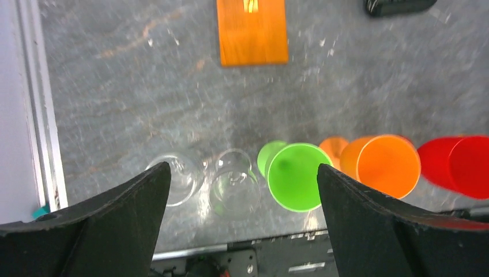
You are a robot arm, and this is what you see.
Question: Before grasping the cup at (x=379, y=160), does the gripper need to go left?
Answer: No

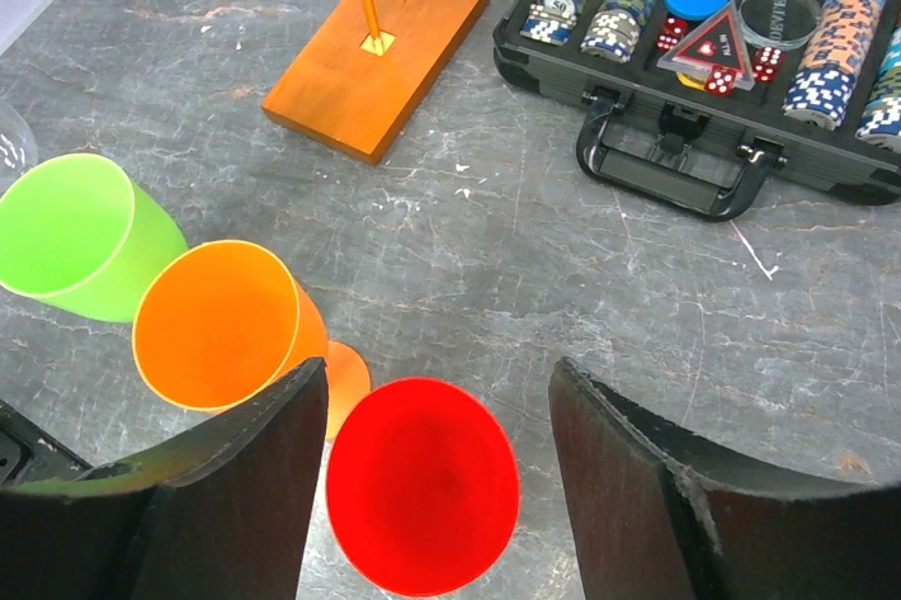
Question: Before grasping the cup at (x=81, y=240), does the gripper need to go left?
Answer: Yes

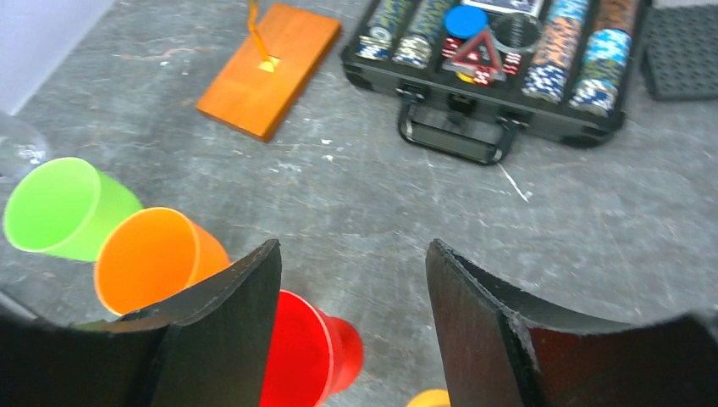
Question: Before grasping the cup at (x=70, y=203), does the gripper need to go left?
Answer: Yes

